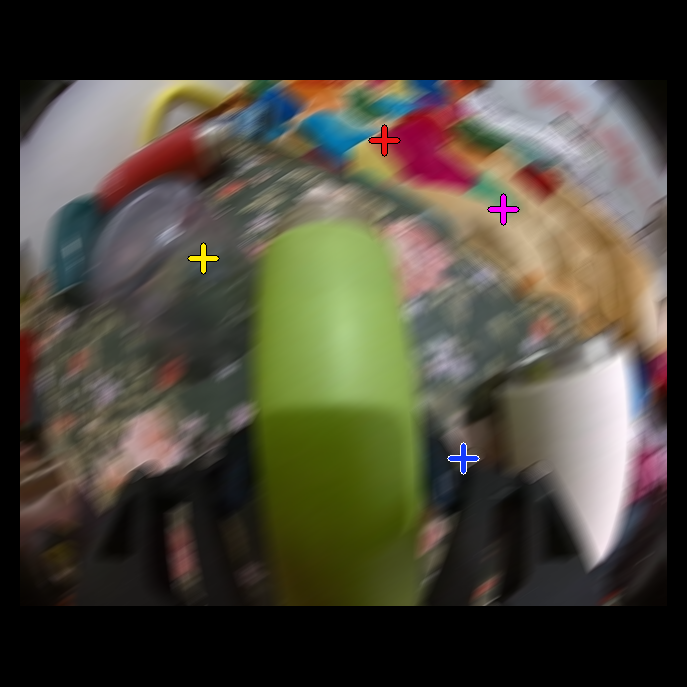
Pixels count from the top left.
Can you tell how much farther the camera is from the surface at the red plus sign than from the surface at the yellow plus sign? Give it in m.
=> 0.196 m
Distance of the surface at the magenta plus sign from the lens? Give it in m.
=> 0.287 m
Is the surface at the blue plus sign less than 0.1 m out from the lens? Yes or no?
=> yes
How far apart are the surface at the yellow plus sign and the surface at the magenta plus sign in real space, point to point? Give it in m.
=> 0.425 m
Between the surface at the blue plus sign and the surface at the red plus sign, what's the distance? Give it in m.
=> 0.400 m
